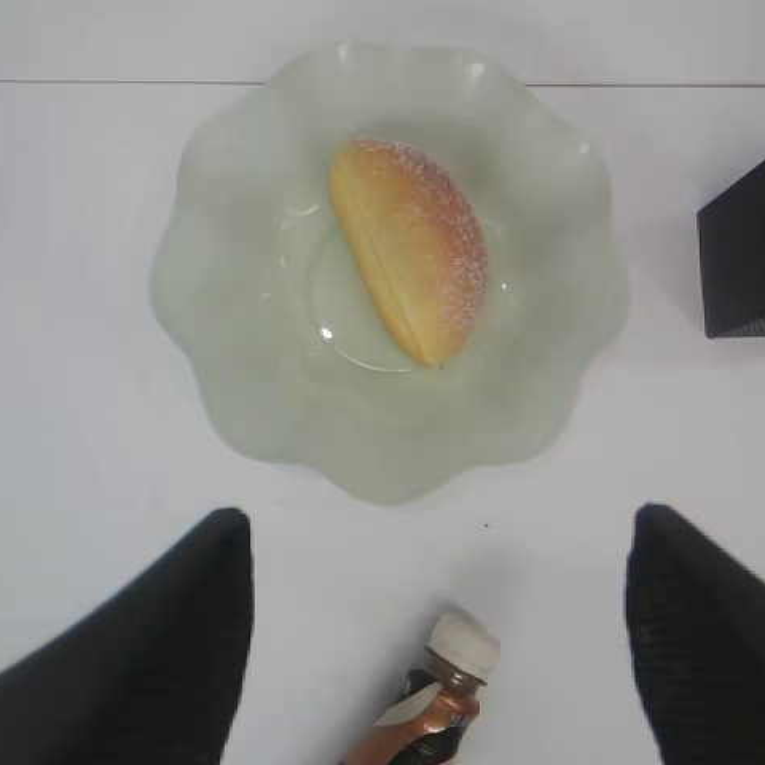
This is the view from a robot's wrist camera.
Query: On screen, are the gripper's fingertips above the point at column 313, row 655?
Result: Yes.
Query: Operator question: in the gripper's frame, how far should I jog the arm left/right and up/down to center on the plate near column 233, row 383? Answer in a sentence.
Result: The gripper should go 9.2 cm to the left and 6.9 cm down.
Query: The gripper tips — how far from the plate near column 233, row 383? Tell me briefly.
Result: 26.1 cm from the fingertips.
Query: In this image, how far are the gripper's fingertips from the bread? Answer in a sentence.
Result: I'd put it at 25.1 cm.
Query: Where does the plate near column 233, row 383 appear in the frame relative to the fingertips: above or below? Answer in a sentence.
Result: The plate near column 233, row 383 appears above the fingertips in the frame.
